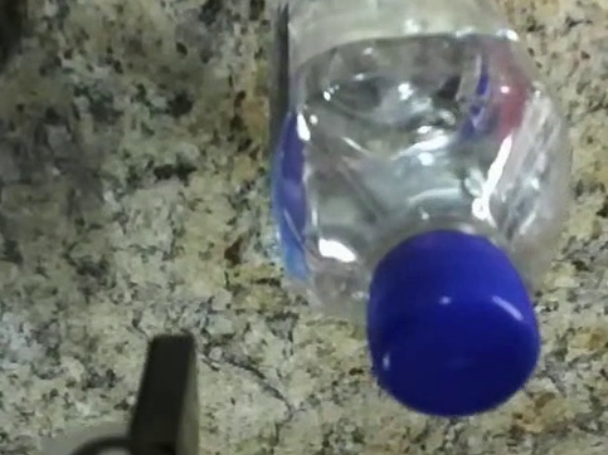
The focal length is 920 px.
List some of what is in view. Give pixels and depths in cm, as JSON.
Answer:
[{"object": "bottle", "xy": [426, 169], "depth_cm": 18.5}]

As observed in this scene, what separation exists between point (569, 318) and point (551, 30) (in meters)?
0.124

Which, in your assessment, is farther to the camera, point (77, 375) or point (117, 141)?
point (77, 375)

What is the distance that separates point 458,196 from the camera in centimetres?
18.1

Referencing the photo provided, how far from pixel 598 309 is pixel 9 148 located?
0.790 ft

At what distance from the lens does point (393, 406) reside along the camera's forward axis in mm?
406

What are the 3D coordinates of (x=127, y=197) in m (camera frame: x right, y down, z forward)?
(-0.067, -0.011, 0.350)

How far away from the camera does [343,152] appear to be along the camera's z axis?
19.1cm

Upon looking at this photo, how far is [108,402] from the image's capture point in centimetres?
40.3

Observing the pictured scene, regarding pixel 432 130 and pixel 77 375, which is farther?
pixel 77 375

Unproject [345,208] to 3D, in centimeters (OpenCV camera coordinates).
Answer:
(0.8, -0.4, 18.8)

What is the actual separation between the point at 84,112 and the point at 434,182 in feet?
0.604

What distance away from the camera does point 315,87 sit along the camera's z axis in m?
0.198

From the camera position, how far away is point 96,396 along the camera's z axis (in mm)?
401

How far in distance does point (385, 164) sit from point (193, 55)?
152 mm

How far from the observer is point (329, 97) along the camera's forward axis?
19.6 cm

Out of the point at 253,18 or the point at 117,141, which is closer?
the point at 253,18

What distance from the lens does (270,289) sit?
0.373 m
